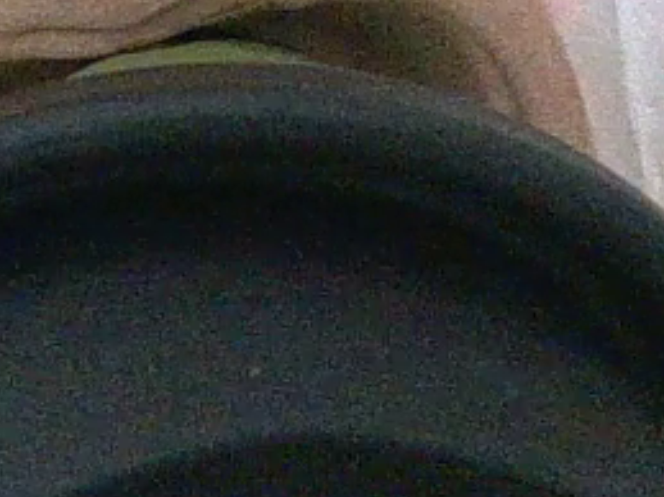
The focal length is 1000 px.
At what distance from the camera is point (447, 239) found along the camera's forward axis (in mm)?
71

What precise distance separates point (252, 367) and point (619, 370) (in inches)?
1.15

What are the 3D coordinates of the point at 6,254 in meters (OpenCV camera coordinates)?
(-0.021, 0.000, 0.064)

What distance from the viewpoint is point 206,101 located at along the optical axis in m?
0.063

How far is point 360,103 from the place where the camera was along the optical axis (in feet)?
0.214

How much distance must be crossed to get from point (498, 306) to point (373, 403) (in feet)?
0.051

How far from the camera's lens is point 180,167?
0.212 ft

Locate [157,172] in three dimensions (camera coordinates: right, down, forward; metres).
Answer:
(-0.011, -0.005, 0.064)

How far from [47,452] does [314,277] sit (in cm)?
2.0

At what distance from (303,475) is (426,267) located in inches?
0.75

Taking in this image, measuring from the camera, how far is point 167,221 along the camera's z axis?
0.066m

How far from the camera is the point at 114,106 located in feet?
0.205

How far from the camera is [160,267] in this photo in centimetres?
6.2

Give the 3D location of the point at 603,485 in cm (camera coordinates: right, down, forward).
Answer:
(1.5, 1.3, 6.0)

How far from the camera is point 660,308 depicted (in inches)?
2.90

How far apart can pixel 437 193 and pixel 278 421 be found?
0.022 m

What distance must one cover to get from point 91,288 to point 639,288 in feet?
0.124

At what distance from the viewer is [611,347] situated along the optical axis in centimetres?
7.5
